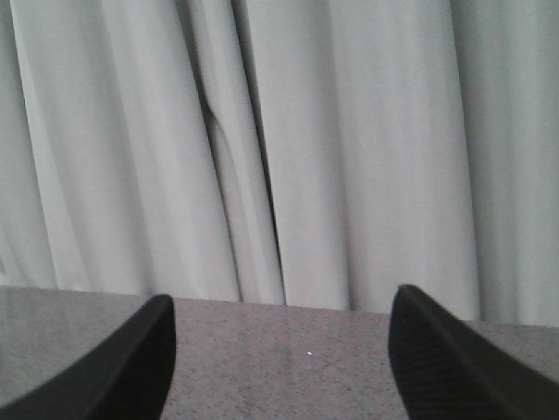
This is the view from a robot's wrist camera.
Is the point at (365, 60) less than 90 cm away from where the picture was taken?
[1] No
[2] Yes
2
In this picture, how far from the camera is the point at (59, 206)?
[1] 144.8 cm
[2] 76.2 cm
2
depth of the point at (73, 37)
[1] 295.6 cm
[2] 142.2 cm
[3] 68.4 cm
3
